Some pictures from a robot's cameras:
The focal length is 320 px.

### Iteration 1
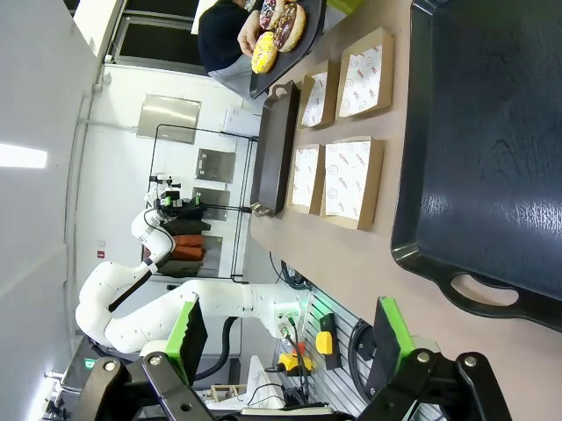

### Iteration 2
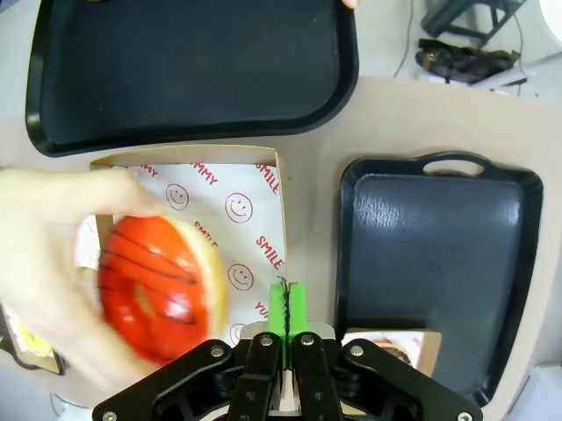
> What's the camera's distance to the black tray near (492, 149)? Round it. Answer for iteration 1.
0.3 m

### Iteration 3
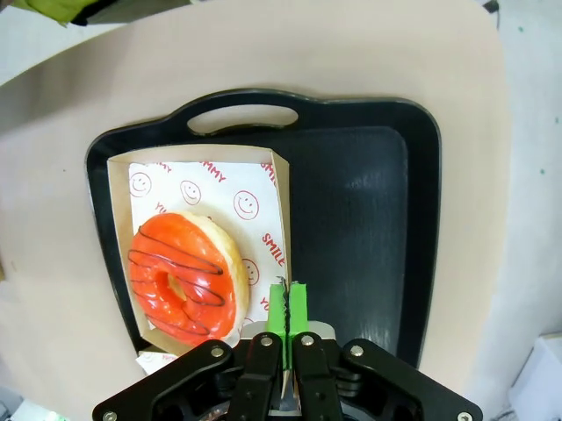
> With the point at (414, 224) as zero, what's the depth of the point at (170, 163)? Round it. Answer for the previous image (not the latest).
-0.2 m

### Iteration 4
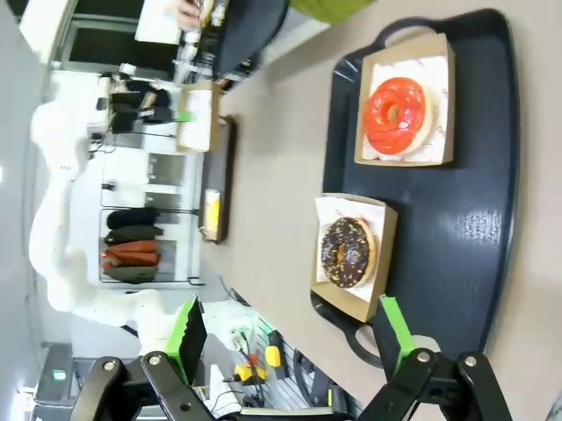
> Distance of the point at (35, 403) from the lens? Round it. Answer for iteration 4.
2.4 m
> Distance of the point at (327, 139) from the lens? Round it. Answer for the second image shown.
0.4 m
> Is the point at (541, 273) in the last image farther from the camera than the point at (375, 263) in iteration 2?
no
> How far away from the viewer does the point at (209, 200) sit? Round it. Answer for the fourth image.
1.0 m
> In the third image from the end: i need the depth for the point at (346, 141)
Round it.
0.4 m
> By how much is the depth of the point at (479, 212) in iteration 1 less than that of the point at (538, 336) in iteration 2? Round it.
0.1 m
